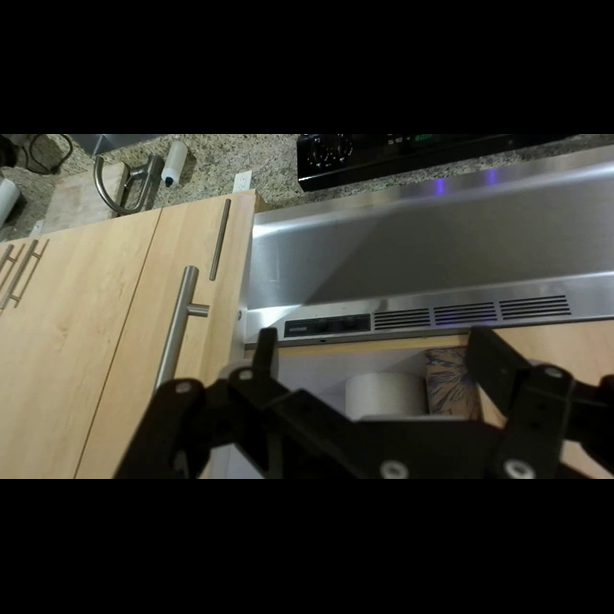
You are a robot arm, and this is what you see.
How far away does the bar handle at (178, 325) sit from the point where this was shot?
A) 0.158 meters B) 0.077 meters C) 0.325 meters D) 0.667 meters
D
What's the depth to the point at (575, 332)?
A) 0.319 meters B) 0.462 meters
B
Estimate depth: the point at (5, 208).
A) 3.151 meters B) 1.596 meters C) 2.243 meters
B
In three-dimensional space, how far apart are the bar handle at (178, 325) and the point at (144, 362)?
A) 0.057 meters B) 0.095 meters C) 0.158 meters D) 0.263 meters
B
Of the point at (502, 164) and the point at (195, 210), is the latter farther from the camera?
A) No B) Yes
A
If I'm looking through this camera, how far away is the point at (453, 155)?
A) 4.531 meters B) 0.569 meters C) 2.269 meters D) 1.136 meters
D
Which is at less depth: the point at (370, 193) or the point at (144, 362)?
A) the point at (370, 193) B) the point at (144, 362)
A
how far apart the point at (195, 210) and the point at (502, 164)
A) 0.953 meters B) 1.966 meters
A
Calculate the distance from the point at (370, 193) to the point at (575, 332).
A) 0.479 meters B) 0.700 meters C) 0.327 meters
C
